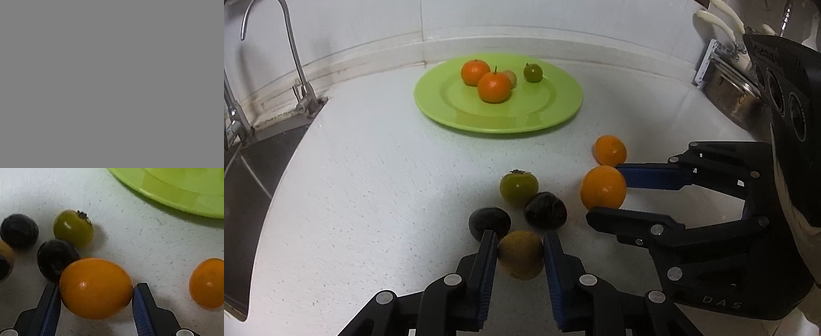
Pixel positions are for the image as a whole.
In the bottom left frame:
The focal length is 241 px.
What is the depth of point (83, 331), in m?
0.14
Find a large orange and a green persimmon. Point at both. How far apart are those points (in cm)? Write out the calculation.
Large orange: pixel (96, 288), depth ≈ 11.0 cm
Green persimmon: pixel (73, 229), depth ≈ 16.2 cm
Gap across the image ≈ 3.1 cm
Depth gap = 16.2 − 11.0 = 5.2 cm
Straight-line distance = √(gap across the image² + depth gap²) = √(3.1² + 5.2²) = 6.1 cm
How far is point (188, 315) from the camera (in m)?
0.14
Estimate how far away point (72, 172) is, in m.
0.24
